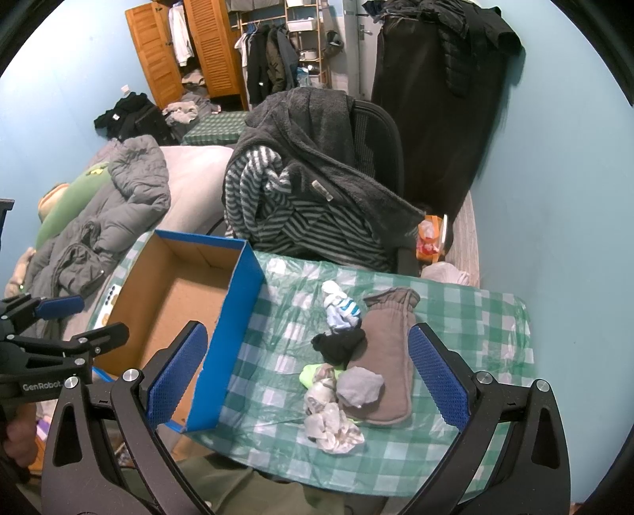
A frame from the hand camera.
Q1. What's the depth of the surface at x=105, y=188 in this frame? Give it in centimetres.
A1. It's 98.6 centimeters away.

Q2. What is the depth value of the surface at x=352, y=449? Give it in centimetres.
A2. I'd estimate 28.0 centimeters.

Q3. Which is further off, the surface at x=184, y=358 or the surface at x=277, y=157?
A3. The surface at x=277, y=157 sits farther back.

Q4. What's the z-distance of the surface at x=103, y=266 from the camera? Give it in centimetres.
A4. Somewhere near 79.0 centimeters.

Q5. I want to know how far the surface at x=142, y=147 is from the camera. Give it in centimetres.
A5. The surface at x=142, y=147 sits about 110.7 centimeters away.

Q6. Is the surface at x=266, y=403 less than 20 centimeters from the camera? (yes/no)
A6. no

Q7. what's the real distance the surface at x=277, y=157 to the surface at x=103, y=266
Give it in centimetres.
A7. Straight line: 89.6 centimeters.

